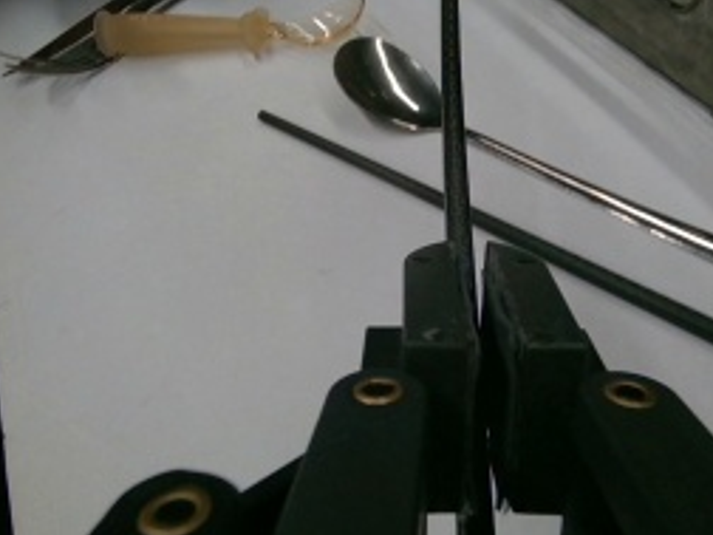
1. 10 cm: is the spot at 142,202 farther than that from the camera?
yes
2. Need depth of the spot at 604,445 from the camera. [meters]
0.062
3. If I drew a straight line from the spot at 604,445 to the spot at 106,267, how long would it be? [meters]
0.201
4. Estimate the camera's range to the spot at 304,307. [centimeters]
20.1
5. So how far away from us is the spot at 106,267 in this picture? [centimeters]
22.6
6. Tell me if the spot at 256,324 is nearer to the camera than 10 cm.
no
